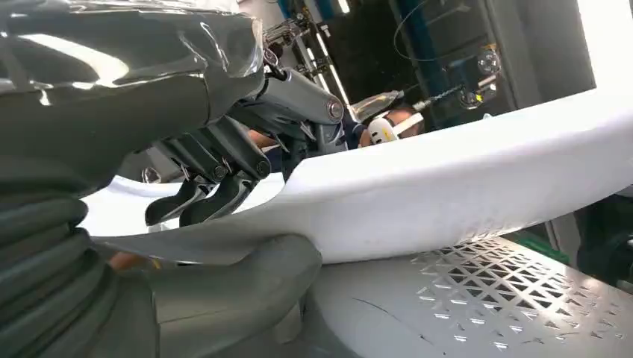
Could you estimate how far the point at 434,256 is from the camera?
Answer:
Estimated at 14.0 cm.
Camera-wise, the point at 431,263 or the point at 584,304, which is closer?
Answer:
It's the point at 584,304.
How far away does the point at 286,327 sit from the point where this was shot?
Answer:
12.7 cm from the camera.
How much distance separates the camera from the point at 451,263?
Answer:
Maybe 13.2 cm.
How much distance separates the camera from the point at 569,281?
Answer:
That's 11.5 cm.
